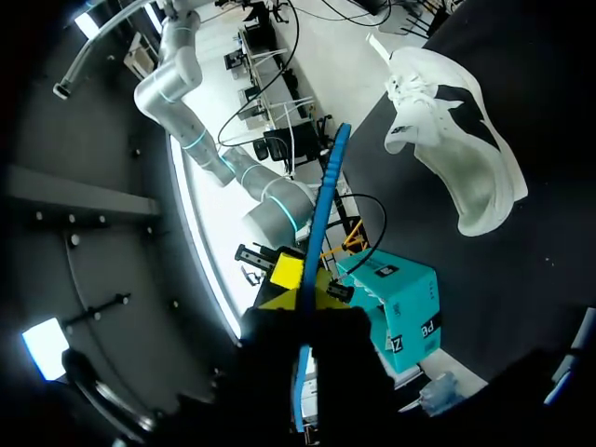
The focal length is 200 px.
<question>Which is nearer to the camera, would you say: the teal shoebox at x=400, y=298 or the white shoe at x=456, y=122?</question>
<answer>white shoe</answer>
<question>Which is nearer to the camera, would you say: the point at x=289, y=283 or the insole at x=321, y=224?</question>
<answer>insole at x=321, y=224</answer>
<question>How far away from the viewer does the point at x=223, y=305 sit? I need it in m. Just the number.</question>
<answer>2.828</answer>
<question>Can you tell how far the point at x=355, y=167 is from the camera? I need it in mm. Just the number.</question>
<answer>655</answer>
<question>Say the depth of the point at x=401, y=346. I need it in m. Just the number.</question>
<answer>0.365</answer>
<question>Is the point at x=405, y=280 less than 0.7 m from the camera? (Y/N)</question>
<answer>Y</answer>
